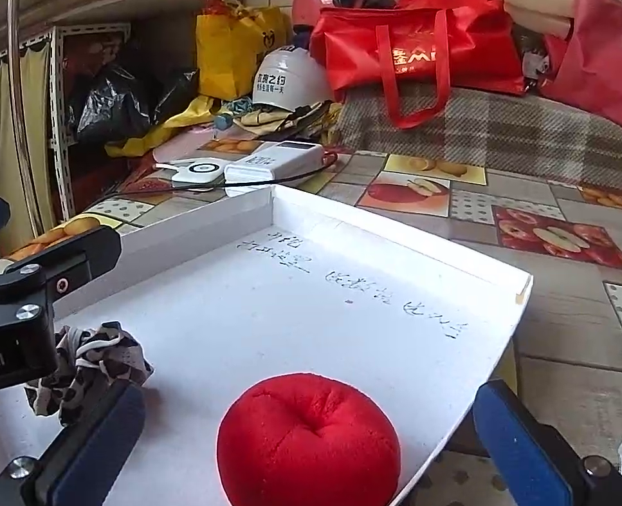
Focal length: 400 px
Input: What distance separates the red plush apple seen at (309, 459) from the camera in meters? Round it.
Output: I'd estimate 0.11 m.
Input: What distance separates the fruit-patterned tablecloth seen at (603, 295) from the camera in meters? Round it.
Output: I'd estimate 0.28 m.
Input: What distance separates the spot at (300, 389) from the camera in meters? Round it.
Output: I'd estimate 0.14 m.
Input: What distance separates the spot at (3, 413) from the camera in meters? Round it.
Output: I'd estimate 0.16 m.
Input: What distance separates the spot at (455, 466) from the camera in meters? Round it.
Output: I'd estimate 0.16 m.
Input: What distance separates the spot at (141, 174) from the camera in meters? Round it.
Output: I'd estimate 0.95 m.
